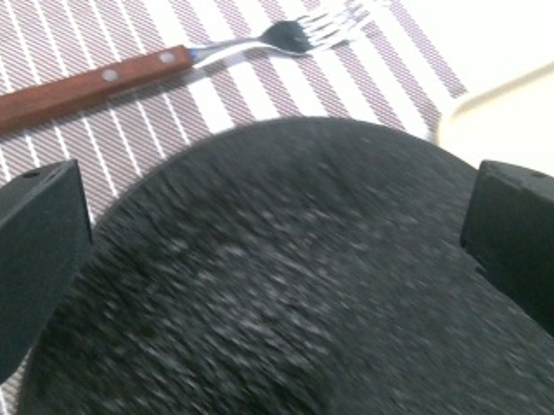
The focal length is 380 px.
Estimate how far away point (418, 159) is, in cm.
16.0
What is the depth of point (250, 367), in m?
0.14
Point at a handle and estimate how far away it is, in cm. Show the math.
Pixel: (26, 108)
Opposite edges: (76, 75), (85, 107)
Size in pixels = sqrt((85 - 76)^2 + (107 - 75)^2) = 33 px
True size ≈ 1.4 cm
Distance from the camera = focal length * true size / size in pixels = 380 * 1.4 / 33 = 16.1 cm
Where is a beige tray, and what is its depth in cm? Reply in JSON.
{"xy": [539, 125], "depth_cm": 19.5}
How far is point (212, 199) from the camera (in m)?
0.15
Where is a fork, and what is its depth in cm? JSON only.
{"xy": [329, 26], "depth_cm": 20.3}
